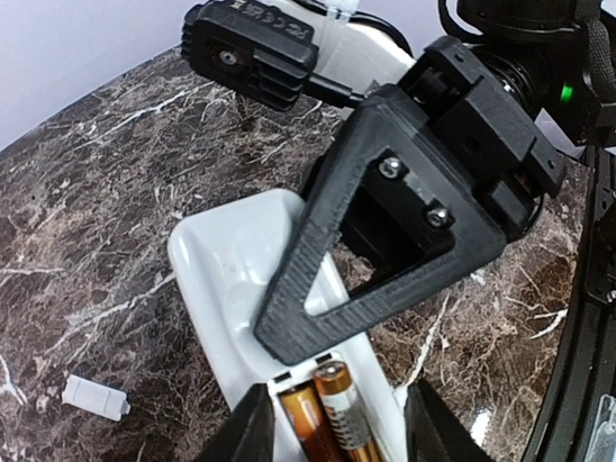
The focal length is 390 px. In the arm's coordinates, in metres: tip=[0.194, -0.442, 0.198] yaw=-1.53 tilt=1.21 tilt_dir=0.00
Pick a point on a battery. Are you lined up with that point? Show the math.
Battery: pixel (336, 389)
Spot straight below the gripper: (337, 404)
Error right in the picture ≈ -0.001 m
Error up in the picture ≈ 0.004 m
Picture right, in the arm's axes = (cos(yaw), sin(yaw)) = (cos(-1.53), sin(-1.53)) = (0.041, -0.999)
Picture up, in the arm's axes = (-sin(yaw), cos(yaw)) = (0.999, 0.041)
Move = error right · picture right + error up · picture up = -0.001 · (0.041, -0.999) + 0.004 · (0.999, 0.041) = (0.004, 0.001) m
Goal = tip + move = (0.194, -0.442) + (0.004, 0.001) = (0.198, -0.441) m
Length of the move = √(0.004² + 0.001²) = 0.004 m
Lined up (within 0.02 m)? 0.004 < 0.02, so yes
